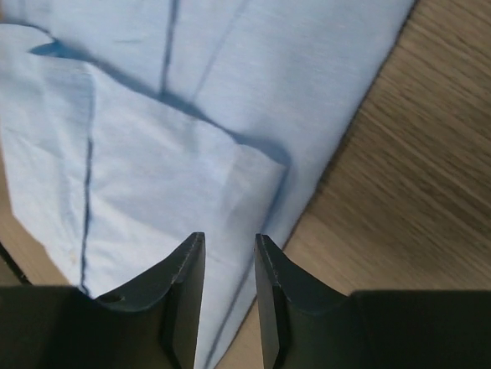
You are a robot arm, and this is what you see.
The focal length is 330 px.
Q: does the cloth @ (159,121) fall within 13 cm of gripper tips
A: Yes.
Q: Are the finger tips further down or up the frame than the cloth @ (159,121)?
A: Down.
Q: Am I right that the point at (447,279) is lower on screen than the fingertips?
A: Yes.
